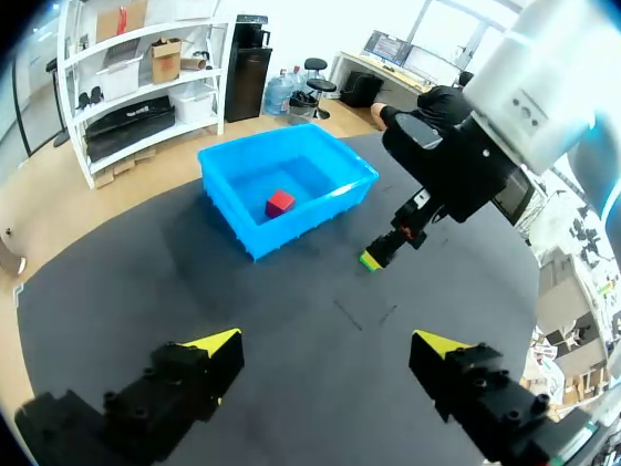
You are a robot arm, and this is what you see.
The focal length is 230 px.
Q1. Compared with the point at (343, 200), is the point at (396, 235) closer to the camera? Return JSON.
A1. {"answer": true}

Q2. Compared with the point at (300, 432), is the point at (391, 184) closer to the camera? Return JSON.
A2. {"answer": false}

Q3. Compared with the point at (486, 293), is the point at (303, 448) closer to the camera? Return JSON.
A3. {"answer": true}

